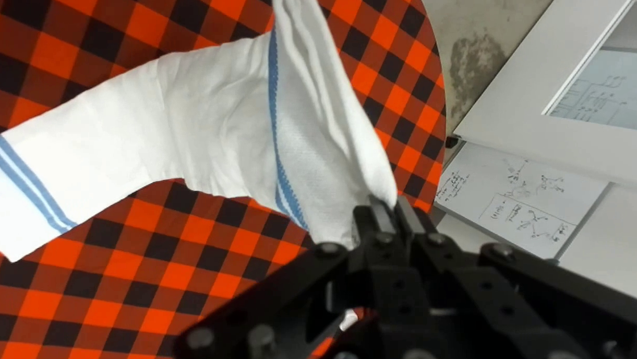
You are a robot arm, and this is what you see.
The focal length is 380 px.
Estimate depth: pixel [11, 242].
12.3in.

Quick sanity check: pixel [459, 140] more than 100in out from the camera? Reply YES or NO.
NO.

What's the depth of pixel [225, 219] in this frame?
23.7in.

From the camera, how far is pixel [103, 35]?
18.1in.

